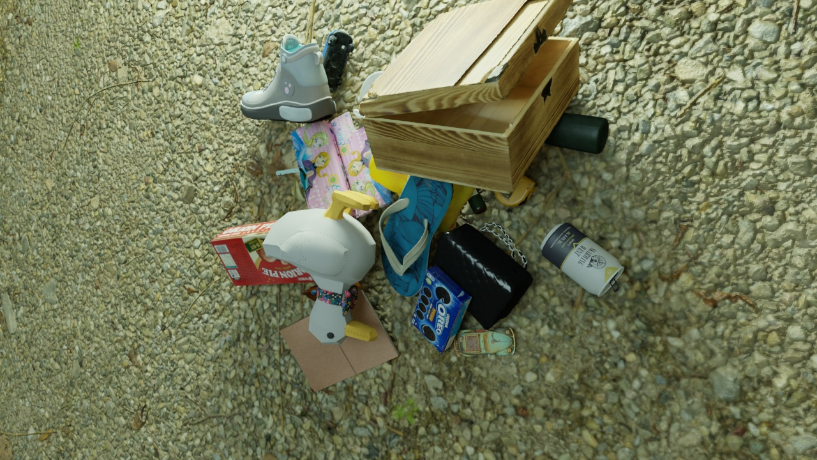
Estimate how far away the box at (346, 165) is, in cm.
111.7
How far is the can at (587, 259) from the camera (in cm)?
88.6
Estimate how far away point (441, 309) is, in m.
0.967
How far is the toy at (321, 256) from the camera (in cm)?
101.1
